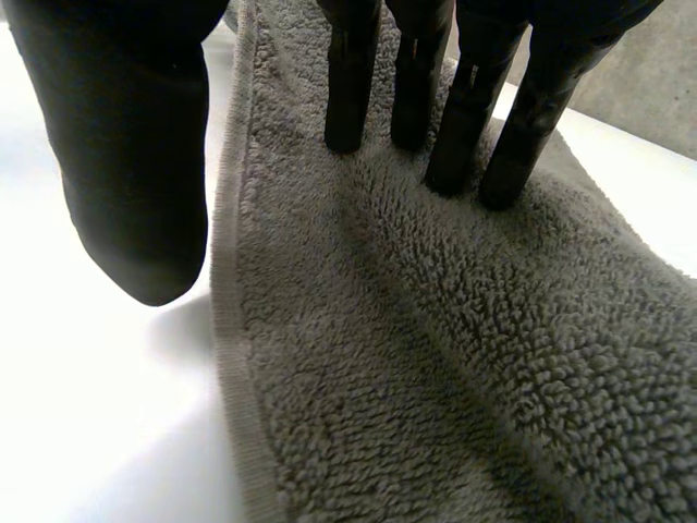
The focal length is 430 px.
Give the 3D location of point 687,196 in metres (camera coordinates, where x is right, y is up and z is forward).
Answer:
(0.324, 0.058, 0.401)

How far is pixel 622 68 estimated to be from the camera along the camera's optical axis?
0.55 m

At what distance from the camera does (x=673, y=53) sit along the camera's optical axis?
51.4 centimetres

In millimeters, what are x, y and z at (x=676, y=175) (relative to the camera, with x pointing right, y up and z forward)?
(353, 87, 452)

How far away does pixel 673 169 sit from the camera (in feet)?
1.54

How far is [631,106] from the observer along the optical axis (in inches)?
21.97

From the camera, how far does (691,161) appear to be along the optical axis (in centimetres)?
51.7

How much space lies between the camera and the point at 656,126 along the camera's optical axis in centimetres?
54.6

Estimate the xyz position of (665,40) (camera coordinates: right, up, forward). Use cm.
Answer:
(38.9, 26.3, 51.6)

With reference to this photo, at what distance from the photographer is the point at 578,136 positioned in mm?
490

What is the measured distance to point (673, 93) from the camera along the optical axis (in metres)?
0.53

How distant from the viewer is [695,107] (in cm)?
51.6
